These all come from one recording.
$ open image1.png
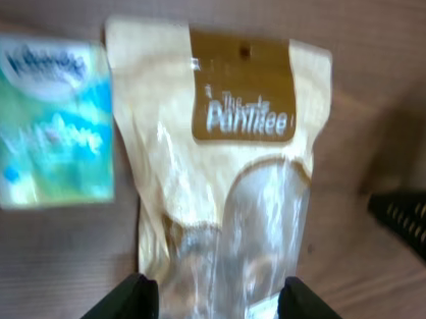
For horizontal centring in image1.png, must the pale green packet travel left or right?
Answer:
Right.
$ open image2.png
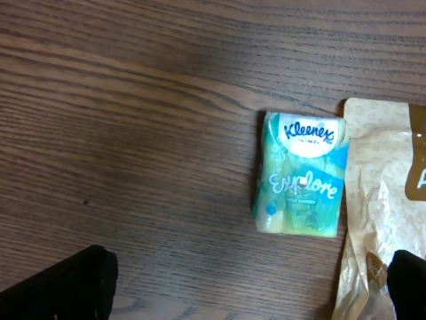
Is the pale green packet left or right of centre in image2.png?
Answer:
Right.
